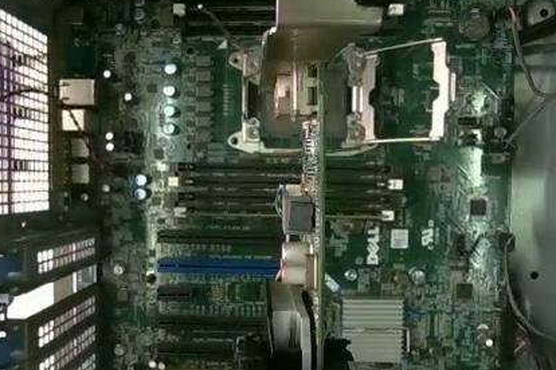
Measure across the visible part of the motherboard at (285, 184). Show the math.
True size: about 29.3 cm
Edges: (83, 184), (508, 184)
Size in the image = 508 - 83 = 425 px
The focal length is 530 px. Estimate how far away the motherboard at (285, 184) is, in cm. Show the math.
Depth = focal length * true size / size in the image = 530 * 29.3 / 425 = 36.5 cm
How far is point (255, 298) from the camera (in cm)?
37.3
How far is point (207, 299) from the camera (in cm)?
37.5
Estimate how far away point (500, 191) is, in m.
0.36
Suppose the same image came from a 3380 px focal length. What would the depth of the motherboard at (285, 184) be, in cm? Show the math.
Depth = focal length * true size / size in the image = 3380 * 29.3 / 425 = 233.0 cm
